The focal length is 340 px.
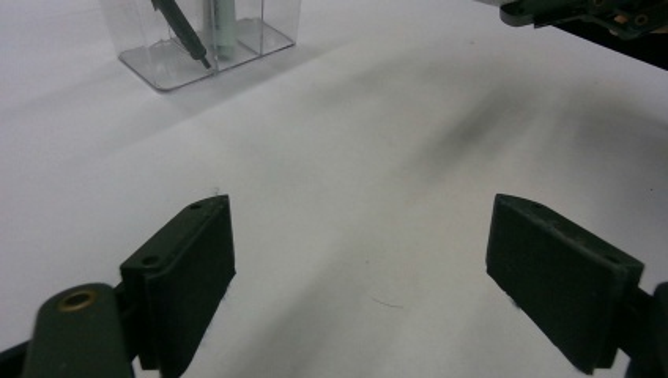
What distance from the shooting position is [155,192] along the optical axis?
172 mm

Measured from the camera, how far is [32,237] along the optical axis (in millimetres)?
146

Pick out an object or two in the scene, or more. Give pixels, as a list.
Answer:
- clear holder (210, 38)

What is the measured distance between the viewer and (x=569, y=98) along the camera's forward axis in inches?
12.53

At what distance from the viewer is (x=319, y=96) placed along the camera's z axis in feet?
0.822

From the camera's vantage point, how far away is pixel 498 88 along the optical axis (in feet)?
1.006

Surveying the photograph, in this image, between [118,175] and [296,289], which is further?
[118,175]

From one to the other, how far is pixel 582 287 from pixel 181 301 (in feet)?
0.266

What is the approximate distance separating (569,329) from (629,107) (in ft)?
1.185

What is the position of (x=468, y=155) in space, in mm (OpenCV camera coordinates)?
(93, -24, 237)

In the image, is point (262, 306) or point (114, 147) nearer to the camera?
point (262, 306)

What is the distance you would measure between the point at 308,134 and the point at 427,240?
0.325 feet

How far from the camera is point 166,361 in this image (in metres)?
0.067

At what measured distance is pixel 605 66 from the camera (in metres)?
0.380

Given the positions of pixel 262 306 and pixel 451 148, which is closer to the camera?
pixel 262 306

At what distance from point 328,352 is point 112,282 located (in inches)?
3.65

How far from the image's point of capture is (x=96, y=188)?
0.551ft

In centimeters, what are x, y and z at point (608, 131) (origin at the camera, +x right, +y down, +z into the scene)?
(23.6, -5.0, 29.2)
